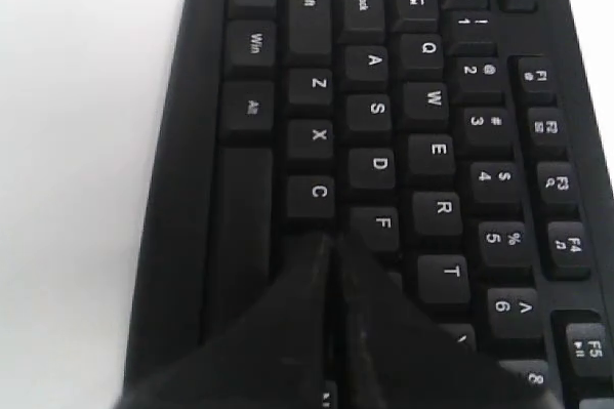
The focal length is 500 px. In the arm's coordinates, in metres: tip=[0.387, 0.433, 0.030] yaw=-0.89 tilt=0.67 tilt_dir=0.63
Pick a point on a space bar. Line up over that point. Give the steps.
Space bar: pixel (239, 245)
Spot straight below the gripper: (326, 299)
Gap right in the image: about -0.025 m
Gap up in the image: about 0.015 m
Image right, in the arm's axes = (cos(yaw), sin(yaw)) = (cos(-0.89), sin(-0.89)) = (0.629, -0.777)
Image up, in the arm's axes = (-sin(yaw), cos(yaw)) = (0.777, 0.629)
Move = gap right * image right + gap up * image up = -0.025 * (0.629, -0.777) + 0.015 * (0.777, 0.629) = (-0.004, 0.029) m
New position = tip + move = (0.387, 0.433) + (-0.004, 0.029) = (0.383, 0.462) m
Length of the move = sqrt((-0.004)^2 + 0.029^2) = 0.029 m
Lined up before the move (within 0.02 m)? 0.029 >= 0.02, so no
